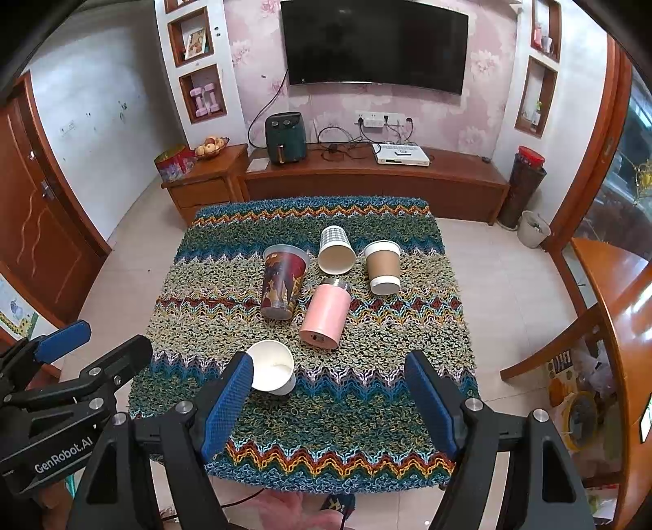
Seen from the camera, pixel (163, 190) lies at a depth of 206.6 centimeters.
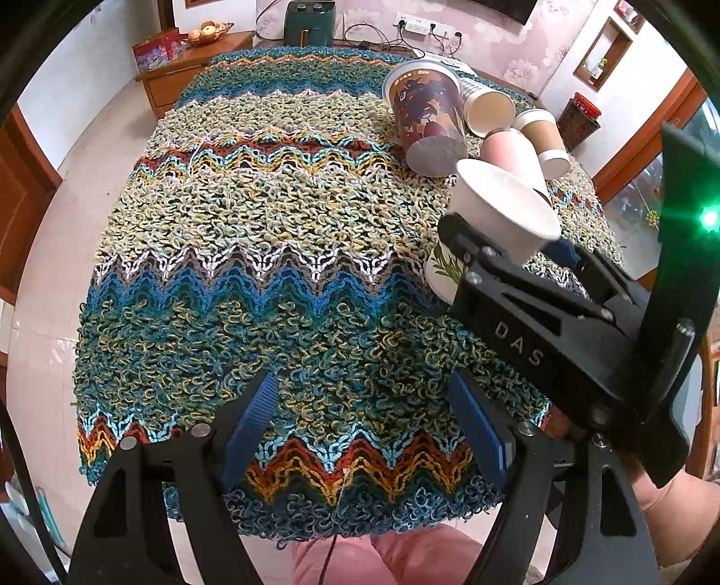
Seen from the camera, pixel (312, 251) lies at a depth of 19.7 centimeters.
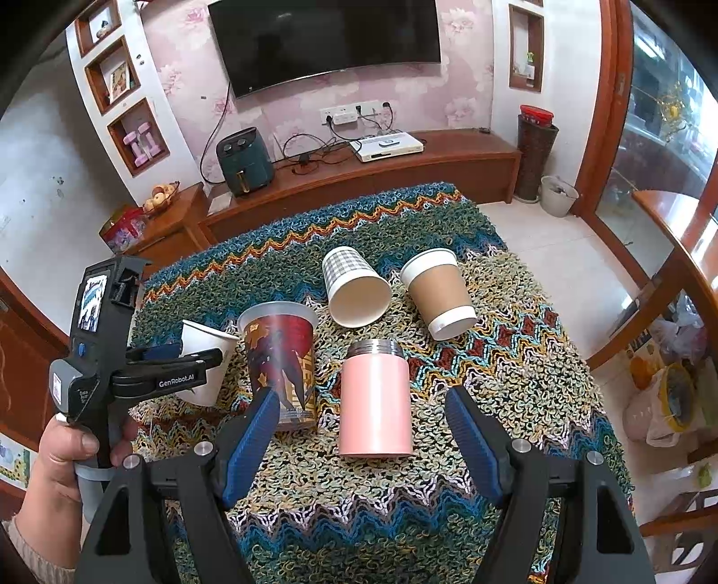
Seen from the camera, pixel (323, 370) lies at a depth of 30.6 centimeters.
